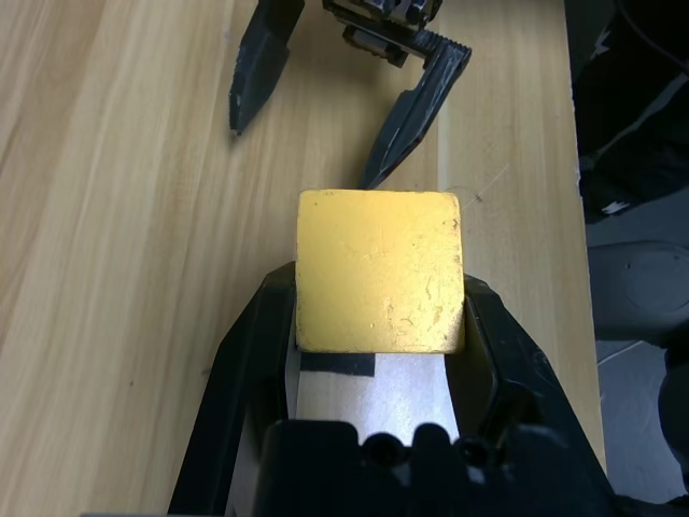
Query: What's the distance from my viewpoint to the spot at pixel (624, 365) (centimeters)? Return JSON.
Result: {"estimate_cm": 92.4}
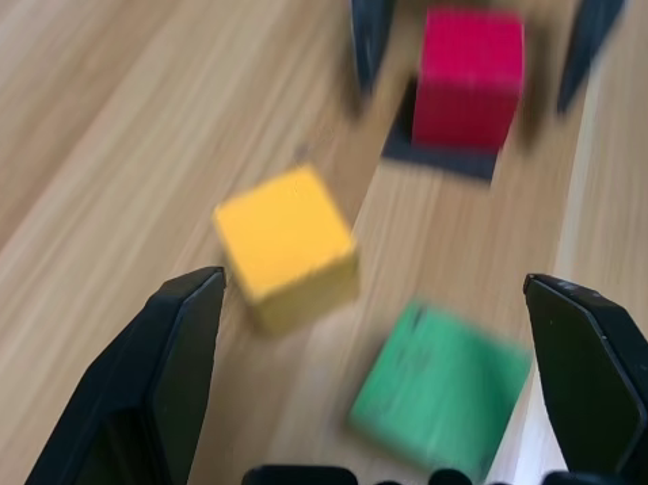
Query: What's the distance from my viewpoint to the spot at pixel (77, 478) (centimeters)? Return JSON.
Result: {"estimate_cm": 6.5}
